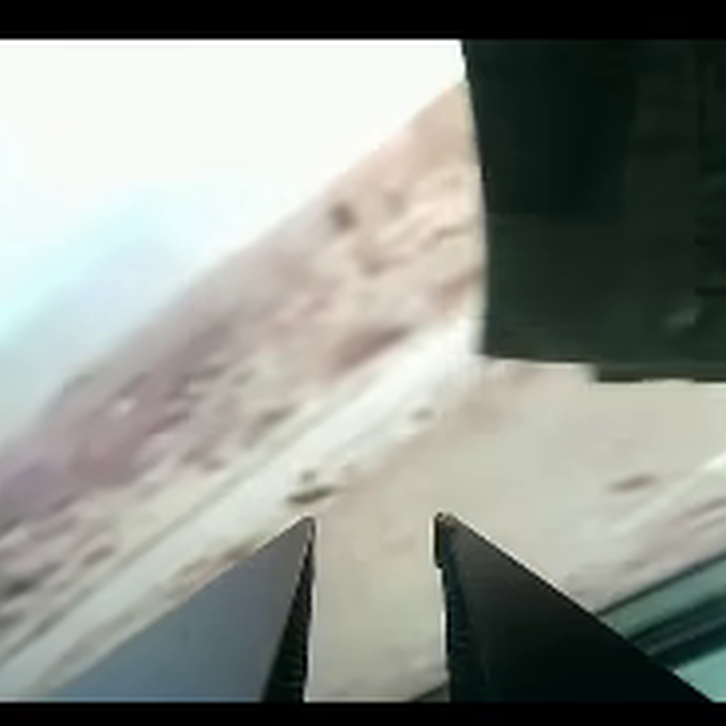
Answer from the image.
Camera distance of point <566, 562>?
A) 32.0 cm
B) 15.3 cm
C) 7.3 cm
A

From where this photo was taken, how far away is point <313, 357>?
A) 19.4 cm
B) 30.9 cm
C) 49.2 cm
D) 12.2 cm
B

Work out how far point <566, 562> is from point <167, 258>.
A) 16.7 cm
B) 26.6 cm
C) 10.4 cm
A

which of point <80, 463> and point <282, 163> does the camera see from farther away
A) point <282, 163>
B) point <80, 463>
B

Quick one: depth of point <254, 278>?
A) 30.2 cm
B) 55.2 cm
C) 16.5 cm
A

What's the camera's distance to point <167, 258>?
A) 14.8 cm
B) 30.5 cm
B

